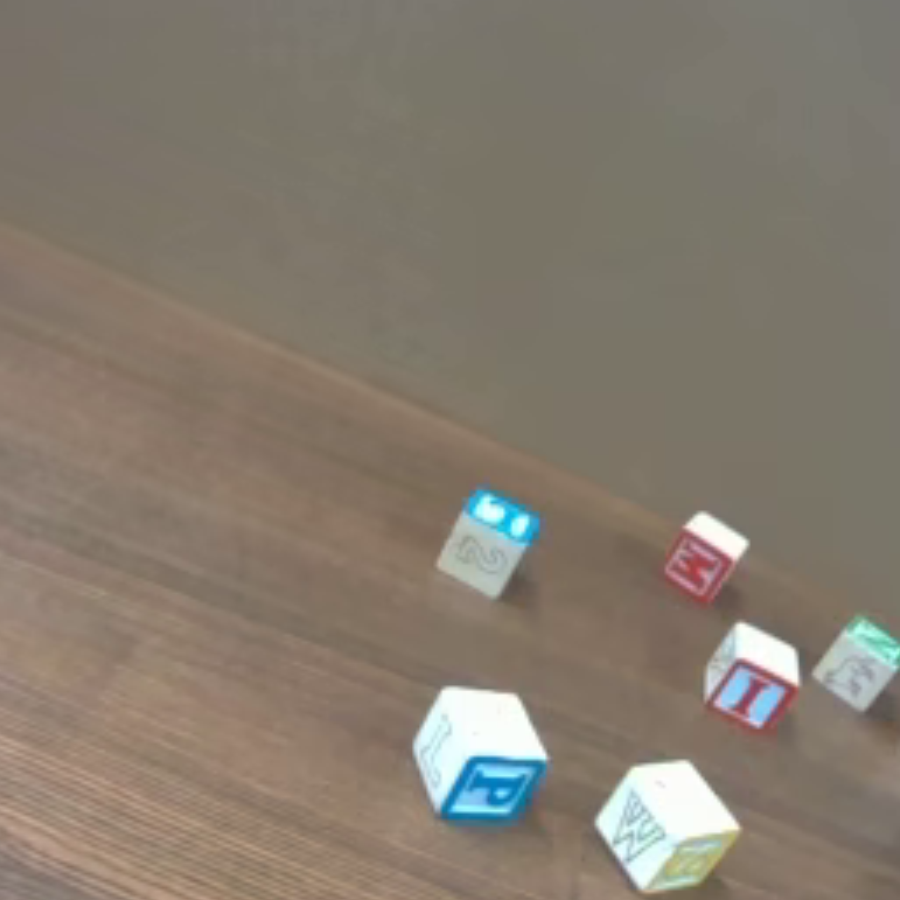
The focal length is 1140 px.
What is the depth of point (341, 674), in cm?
40.7
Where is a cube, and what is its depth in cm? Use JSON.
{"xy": [663, 821], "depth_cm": 36.7}
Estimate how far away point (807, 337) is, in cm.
58.8
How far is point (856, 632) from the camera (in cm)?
54.2
